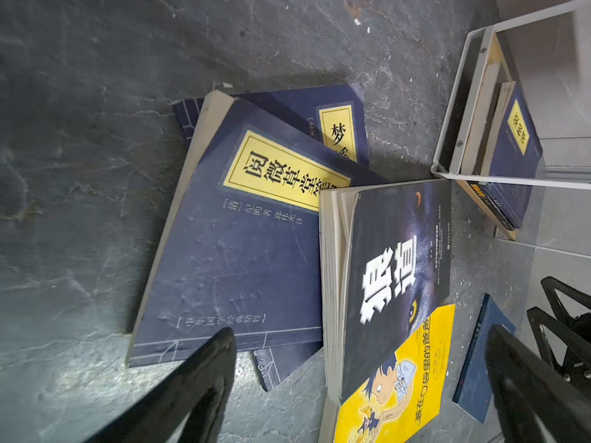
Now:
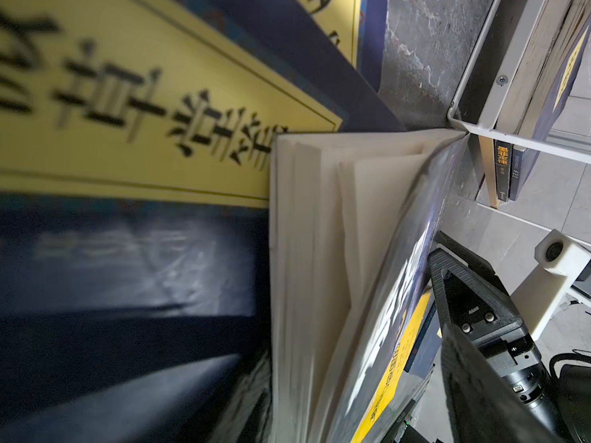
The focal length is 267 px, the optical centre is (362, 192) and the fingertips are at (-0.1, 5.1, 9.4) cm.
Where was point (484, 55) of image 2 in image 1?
[452, 129]
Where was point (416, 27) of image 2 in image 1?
[390, 130]
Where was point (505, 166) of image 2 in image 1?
[486, 198]
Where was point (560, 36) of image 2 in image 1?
[496, 110]
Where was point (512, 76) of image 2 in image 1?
[465, 140]
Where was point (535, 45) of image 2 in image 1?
[477, 119]
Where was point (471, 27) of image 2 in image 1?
[434, 118]
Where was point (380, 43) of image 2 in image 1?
[365, 146]
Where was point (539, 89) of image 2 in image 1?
[488, 143]
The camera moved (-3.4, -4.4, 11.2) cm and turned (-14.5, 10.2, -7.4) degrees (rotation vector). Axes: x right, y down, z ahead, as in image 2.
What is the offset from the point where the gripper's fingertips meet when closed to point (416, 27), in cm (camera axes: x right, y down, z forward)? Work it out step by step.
In image 1: (390, 130)
Lens distortion: small
Corrected for the turn = (390, 130) rotated by (14.5, -10.2, 7.4) degrees = (356, 55)
Disparity in x = 356 - 416 = -60 px
Pixels from centre = 356 - 362 = -6 px
Depth = (focal length * move right - pixels from centre * move ahead) / disparity = (267 * (-3.4) - (-6) * 11.2) / (-60) = (-907.8 - (-67.2)) / (-60) = -840.6 / (-60) = 14.0 cm
Right of the camera: about 2.8 cm
Down from the camera: about -8.1 cm
From the fingertips = (right, down, depth) - fingertips = (2.8, -8.1, 14.0) - (-0.1, 5.1, 9.4) = (2.9, -13.2, 4.6) cm
Between the fingers? no
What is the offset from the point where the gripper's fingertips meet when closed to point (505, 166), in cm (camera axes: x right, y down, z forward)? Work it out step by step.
In image 1: (486, 198)
Lens distortion: small
Corrected for the turn = (486, 198) rotated by (14.5, -10.2, 7.4) degrees = (436, 144)
Disparity in x = 436 - 505 = -69 px
Pixels from centre = 436 - 362 = 74 px
Depth = (focal length * move right - pixels from centre * move ahead) / disparity = (267 * (-3.4) - 74 * 11.2) / (-69) = (-907.8 - 828.8) / (-69) = -1736.6 / (-69) = 25.2 cm
Right of the camera: about 13.5 cm
Down from the camera: about -2.3 cm
From the fingertips = (right, down, depth) - fingertips = (13.5, -2.3, 25.2) - (-0.1, 5.1, 9.4) = (13.6, -7.4, 15.8) cm
Between the fingers? no
